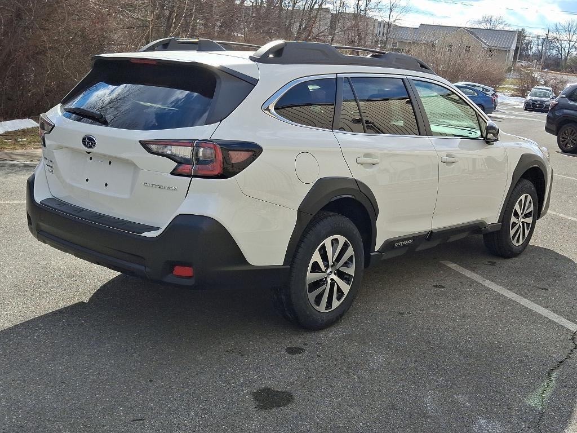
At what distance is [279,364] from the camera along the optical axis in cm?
369

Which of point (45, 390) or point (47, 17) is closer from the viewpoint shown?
point (45, 390)

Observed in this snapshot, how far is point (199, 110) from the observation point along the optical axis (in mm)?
3541

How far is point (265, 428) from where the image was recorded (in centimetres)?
302

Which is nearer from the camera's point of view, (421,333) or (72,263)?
(421,333)

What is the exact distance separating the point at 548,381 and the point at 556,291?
1.83 m

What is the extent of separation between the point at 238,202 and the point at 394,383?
1.32 m

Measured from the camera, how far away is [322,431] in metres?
3.03

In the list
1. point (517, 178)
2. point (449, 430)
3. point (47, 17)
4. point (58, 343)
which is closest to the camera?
point (449, 430)

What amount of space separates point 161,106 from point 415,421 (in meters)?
2.17

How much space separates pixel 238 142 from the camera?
349 centimetres

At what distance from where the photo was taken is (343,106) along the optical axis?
4.25 m

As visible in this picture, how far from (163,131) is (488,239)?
12.4 feet

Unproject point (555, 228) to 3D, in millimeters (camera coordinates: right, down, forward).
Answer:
(3185, 145, 7641)

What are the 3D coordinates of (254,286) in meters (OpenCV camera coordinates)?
(-0.20, 0.41, 3.72)

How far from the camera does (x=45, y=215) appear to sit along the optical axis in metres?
3.98

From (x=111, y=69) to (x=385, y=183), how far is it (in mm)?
1958

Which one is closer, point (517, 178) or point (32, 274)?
point (32, 274)

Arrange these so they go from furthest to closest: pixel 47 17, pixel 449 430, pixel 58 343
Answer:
1. pixel 47 17
2. pixel 58 343
3. pixel 449 430

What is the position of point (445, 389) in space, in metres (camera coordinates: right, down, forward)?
(0.87, 0.95, 3.53)

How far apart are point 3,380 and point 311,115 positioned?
2300 mm

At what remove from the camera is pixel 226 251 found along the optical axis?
138 inches

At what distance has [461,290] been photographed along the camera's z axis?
5223mm
